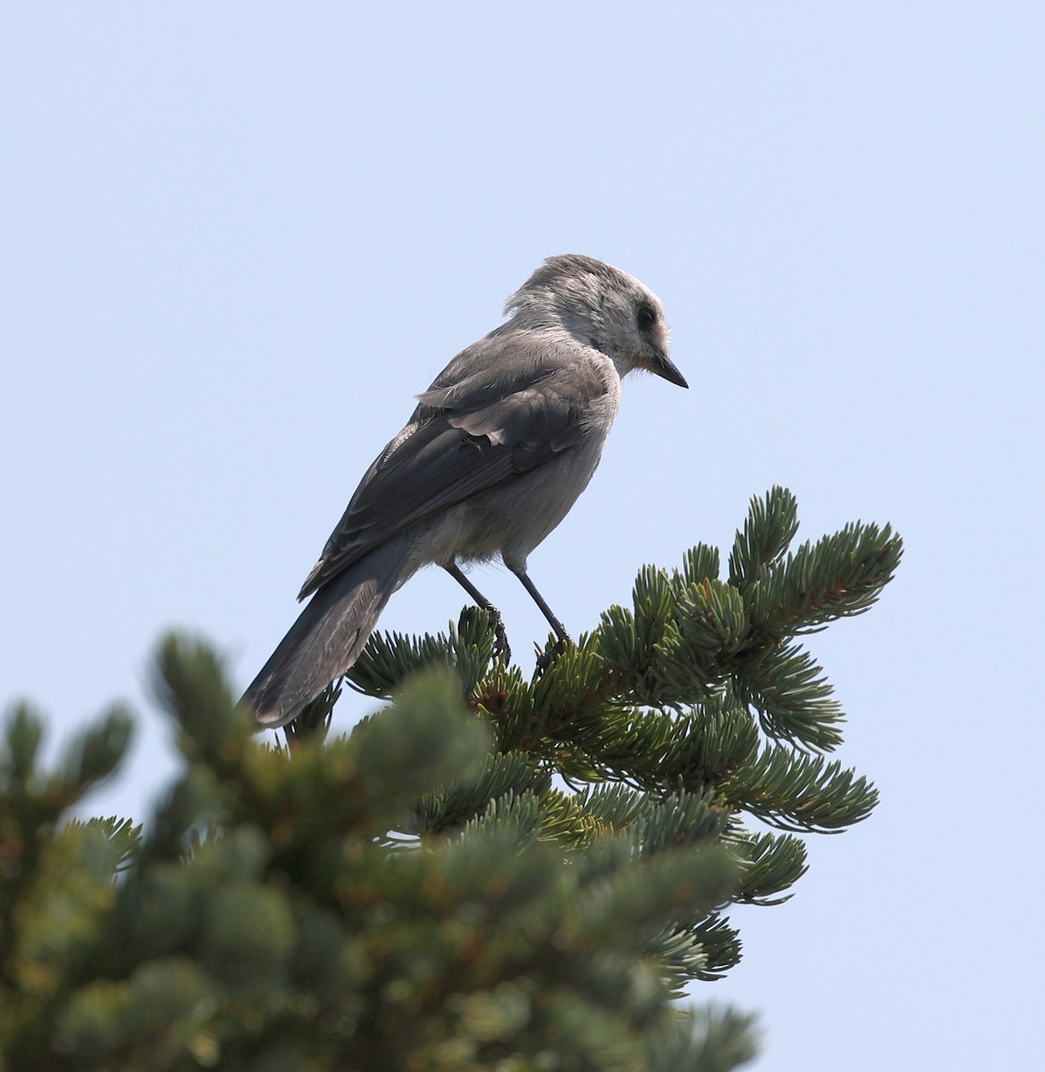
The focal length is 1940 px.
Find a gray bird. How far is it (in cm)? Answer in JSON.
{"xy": [476, 466], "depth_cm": 70.3}
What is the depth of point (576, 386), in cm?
74.6
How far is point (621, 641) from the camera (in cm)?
54.3
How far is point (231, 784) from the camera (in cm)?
36.3
